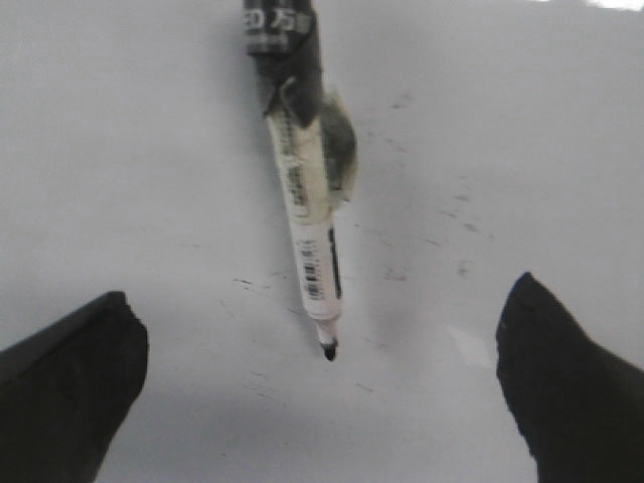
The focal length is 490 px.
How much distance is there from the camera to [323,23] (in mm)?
165

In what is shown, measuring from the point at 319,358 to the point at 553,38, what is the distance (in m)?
0.153

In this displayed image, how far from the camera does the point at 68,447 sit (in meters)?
0.084

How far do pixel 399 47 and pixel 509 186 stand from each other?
0.204 feet

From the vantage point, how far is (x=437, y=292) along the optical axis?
19.7 centimetres

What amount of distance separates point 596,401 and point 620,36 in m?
0.125

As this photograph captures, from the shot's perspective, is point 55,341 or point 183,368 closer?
point 55,341

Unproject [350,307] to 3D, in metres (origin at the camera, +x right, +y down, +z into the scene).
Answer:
(0.012, 0.037, 0.206)

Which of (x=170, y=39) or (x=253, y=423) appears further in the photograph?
(x=253, y=423)

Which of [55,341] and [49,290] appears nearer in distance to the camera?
[55,341]

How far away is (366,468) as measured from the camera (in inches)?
9.38

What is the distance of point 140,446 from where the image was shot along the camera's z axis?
0.841 feet

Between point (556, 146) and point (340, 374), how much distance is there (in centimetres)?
12.9

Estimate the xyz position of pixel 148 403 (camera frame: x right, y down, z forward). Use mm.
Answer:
(-85, 90, 243)

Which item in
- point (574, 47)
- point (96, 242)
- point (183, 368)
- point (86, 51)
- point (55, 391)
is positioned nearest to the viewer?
point (55, 391)

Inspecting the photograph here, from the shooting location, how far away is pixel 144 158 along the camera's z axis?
0.192 meters

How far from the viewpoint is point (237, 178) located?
19.0 centimetres

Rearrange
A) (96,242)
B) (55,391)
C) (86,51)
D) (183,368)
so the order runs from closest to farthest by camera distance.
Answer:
1. (55,391)
2. (86,51)
3. (96,242)
4. (183,368)

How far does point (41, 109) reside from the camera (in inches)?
7.50

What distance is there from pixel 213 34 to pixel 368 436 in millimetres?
184

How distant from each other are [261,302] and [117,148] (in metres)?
0.085

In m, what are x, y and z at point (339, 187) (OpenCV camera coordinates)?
(0.006, -0.011, 0.173)

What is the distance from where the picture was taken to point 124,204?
0.662 feet
